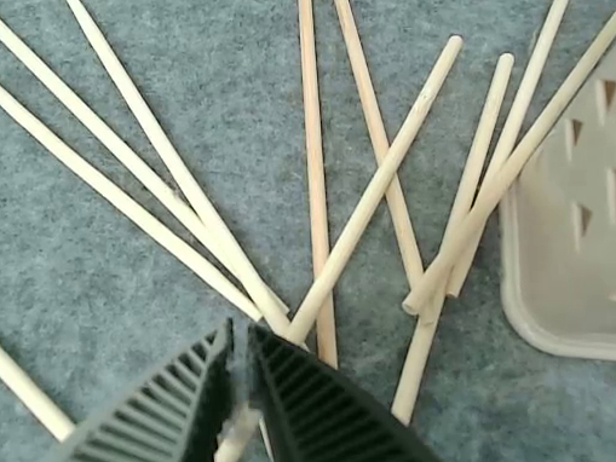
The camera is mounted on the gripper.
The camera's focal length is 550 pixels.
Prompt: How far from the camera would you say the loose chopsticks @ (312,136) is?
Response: 8.0 inches

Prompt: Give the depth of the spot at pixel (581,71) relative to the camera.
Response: 8.7 inches

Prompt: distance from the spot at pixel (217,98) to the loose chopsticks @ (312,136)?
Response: 1.6 inches

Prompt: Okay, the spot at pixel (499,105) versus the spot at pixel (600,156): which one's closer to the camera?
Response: the spot at pixel (600,156)

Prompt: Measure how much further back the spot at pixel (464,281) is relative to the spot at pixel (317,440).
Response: 3.9 inches

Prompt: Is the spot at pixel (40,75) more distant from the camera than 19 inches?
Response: no

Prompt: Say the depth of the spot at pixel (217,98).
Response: 8.3 inches

